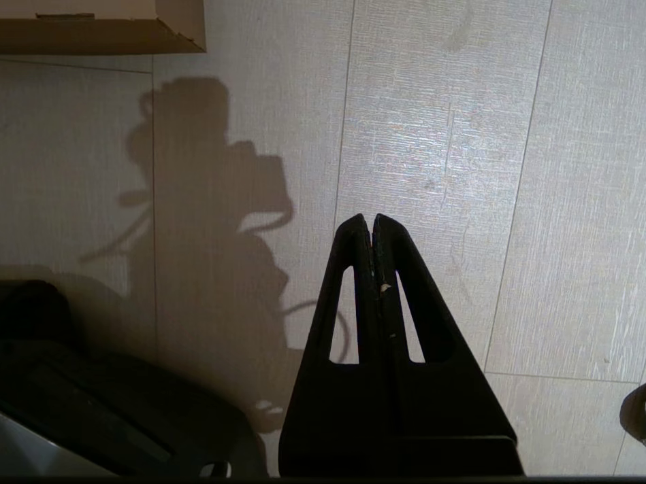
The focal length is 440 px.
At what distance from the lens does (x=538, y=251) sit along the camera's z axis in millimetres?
541

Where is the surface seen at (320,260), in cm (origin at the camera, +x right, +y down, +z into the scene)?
(-0.3, 2.3, 54.7)

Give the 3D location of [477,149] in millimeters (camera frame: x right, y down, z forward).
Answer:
(181, -108, 510)

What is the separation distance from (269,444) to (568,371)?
42.7 cm

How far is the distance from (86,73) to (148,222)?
17.8 centimetres

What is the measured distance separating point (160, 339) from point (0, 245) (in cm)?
22.4

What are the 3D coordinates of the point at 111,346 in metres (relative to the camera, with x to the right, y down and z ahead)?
(-0.278, 0.138, 0.582)

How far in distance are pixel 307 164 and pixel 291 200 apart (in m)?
0.047

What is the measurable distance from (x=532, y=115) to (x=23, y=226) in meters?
0.620

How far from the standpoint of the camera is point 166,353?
23.03 inches

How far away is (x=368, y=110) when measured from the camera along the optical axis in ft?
1.642

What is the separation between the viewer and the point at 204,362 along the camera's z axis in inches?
23.17

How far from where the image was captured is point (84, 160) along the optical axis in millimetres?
519

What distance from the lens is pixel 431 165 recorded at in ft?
1.691

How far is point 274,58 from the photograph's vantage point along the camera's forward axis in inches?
19.19

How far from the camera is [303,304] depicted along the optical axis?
1.852 ft

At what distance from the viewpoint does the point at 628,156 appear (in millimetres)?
508

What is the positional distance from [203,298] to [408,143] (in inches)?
12.51
